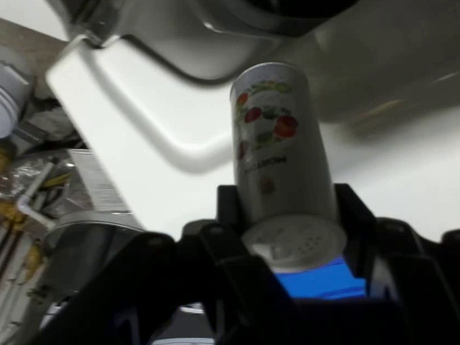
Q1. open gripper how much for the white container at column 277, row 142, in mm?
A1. approximately 36 mm

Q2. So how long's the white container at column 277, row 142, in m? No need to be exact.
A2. approximately 0.09 m

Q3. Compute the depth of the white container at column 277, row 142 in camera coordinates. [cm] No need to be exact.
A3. approximately 15 cm

